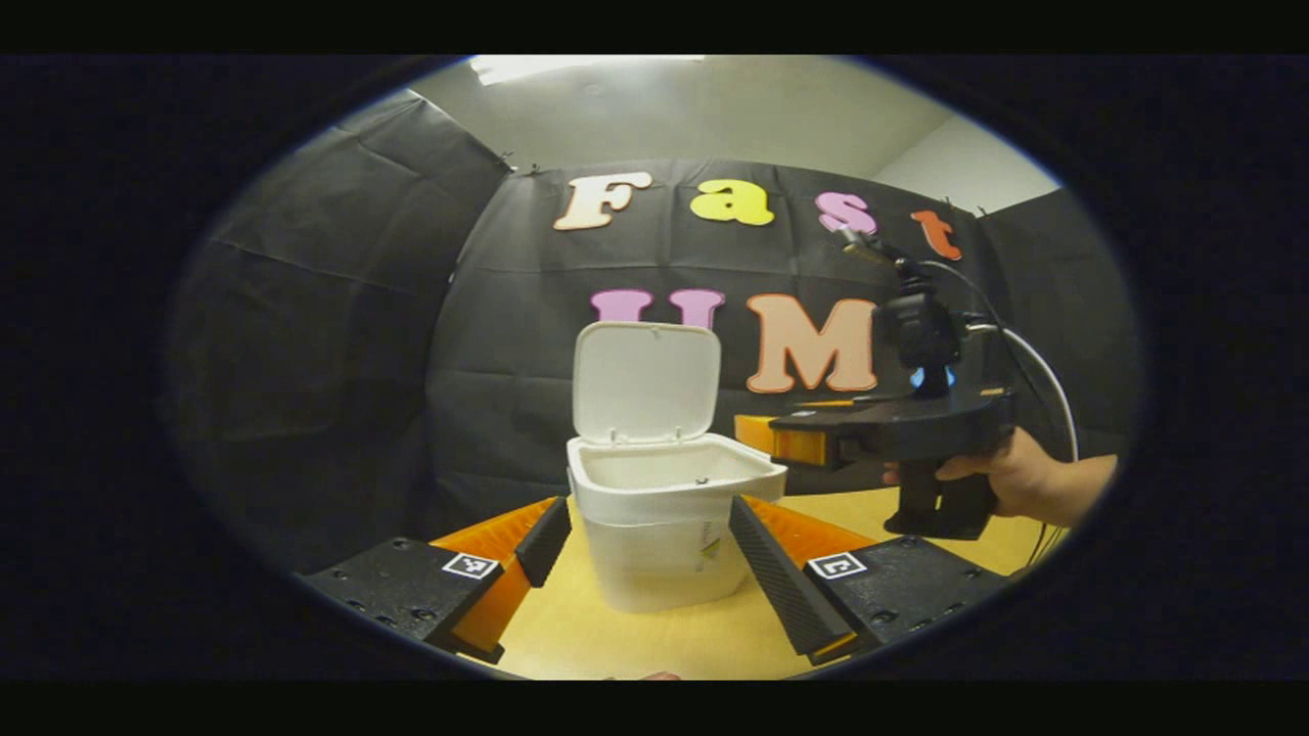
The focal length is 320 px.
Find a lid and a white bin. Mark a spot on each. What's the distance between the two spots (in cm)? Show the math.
Lid: at (642, 361), depth ≈ 41.7 cm
White bin: at (657, 473), depth ≈ 43.3 cm
Offset in the image plane ≈ 17.9 cm
Depth offset = 43.3 - 41.7 = 1.6 cm
Straight-line distance = √(offset in the image plane² + depth offset²) = √(17.9² + 1.6²) = 18.0 cm
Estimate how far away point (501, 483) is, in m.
0.795
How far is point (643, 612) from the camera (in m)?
0.311
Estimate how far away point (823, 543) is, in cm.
8.6
